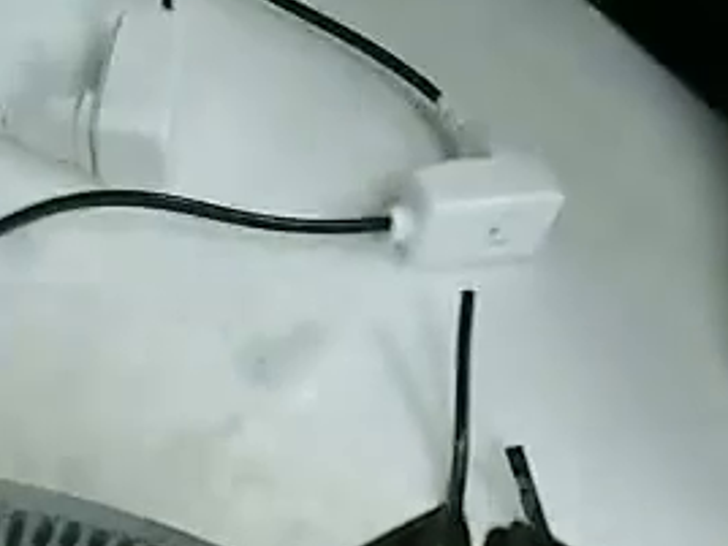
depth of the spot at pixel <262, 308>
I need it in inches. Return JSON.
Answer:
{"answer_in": 14.5}
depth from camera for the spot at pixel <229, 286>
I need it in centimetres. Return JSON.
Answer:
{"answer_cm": 37.2}
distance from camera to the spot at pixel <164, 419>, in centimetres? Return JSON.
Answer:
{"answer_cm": 33.6}
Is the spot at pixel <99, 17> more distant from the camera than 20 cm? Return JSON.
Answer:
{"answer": true}
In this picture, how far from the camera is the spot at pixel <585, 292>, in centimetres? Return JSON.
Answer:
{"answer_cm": 41.0}
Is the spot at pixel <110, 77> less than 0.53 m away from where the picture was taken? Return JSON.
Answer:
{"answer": true}
